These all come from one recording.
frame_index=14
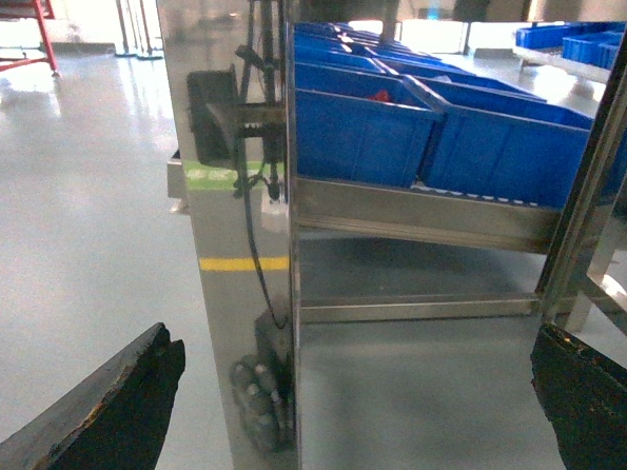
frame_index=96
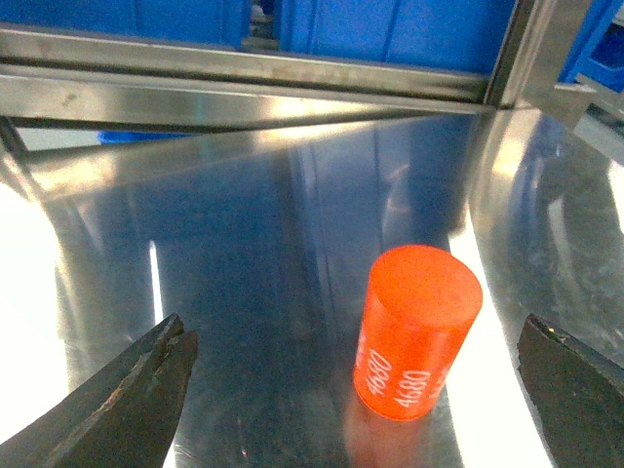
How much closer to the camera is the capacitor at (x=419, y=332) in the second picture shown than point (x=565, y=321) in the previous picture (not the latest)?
699 mm
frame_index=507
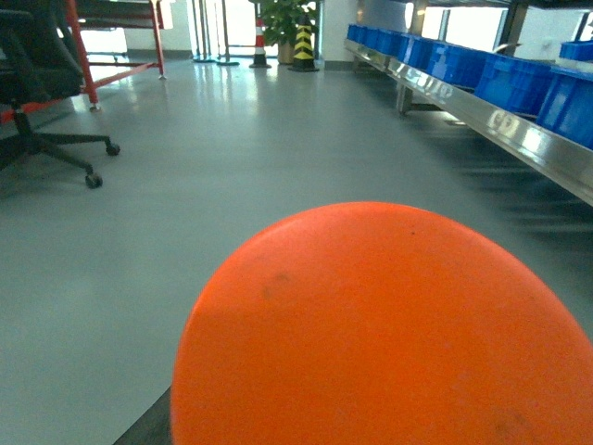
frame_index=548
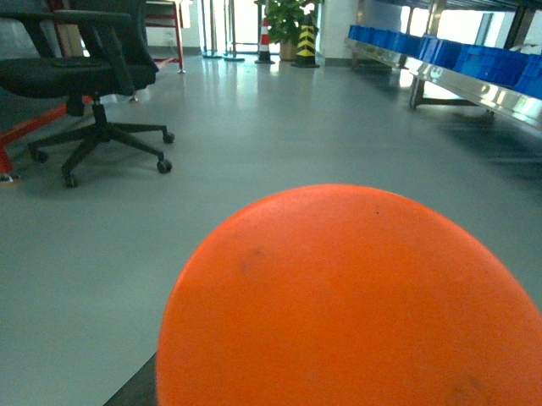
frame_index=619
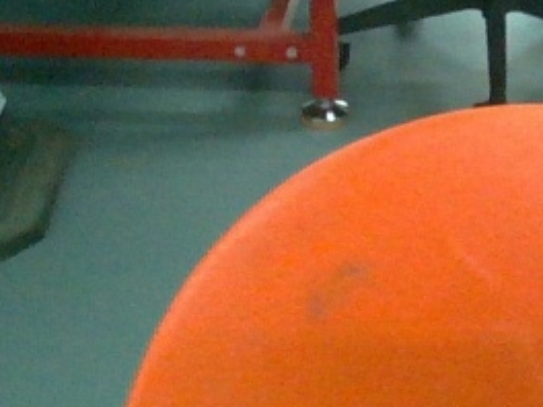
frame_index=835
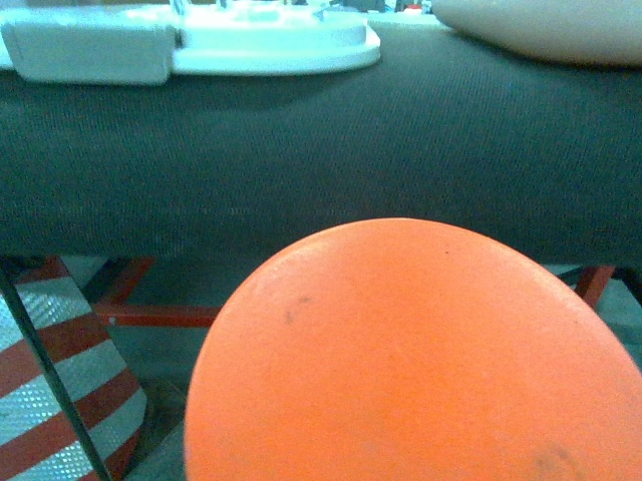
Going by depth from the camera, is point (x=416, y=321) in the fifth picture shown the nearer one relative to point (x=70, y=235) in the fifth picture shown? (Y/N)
Y
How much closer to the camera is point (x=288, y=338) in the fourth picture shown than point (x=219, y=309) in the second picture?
190 mm
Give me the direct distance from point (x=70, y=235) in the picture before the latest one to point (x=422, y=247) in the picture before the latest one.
1111 mm
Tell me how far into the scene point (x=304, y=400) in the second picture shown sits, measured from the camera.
217 mm
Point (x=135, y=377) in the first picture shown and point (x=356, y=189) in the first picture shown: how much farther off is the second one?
735 mm
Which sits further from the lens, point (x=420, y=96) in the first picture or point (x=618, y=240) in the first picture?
point (x=420, y=96) in the first picture
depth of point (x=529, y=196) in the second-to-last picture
83 mm
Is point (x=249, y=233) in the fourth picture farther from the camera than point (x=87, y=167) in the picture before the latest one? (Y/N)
N
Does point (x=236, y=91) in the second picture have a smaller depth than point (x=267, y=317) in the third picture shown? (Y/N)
N
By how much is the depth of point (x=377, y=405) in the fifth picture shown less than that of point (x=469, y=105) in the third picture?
1328 mm
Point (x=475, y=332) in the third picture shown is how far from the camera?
75 mm
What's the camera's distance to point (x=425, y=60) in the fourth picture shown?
2170 mm
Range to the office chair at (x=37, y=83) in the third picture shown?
1290 mm
